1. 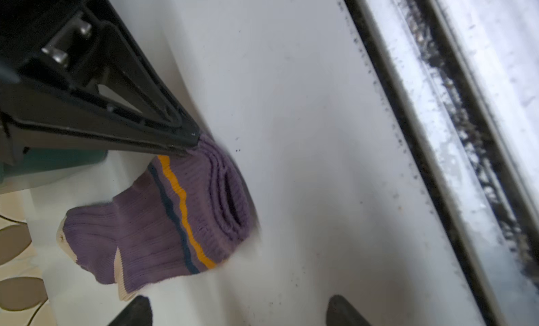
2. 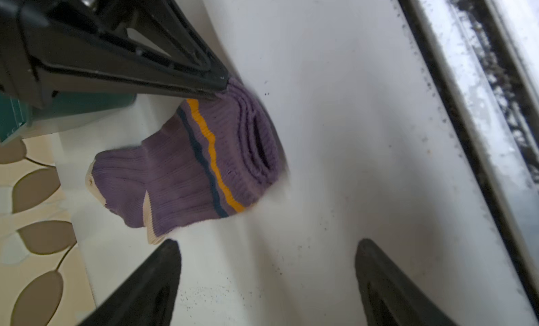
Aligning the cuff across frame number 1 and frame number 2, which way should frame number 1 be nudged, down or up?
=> Up
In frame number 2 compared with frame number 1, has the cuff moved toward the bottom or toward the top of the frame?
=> Toward the top
